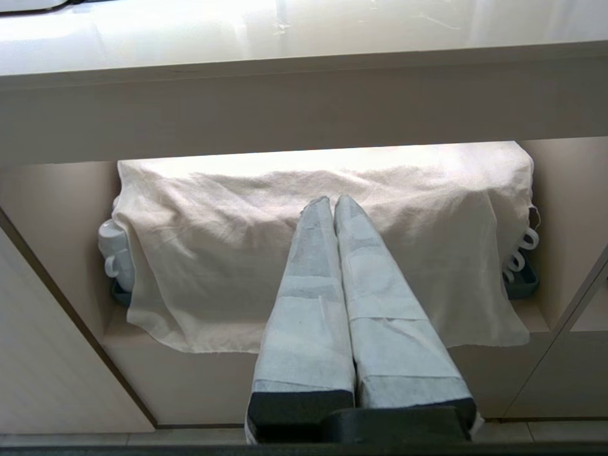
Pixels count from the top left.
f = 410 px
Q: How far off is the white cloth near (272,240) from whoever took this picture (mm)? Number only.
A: 712
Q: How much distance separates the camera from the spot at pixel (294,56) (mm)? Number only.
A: 387
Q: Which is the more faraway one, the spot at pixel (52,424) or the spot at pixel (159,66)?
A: spot at pixel (52,424)
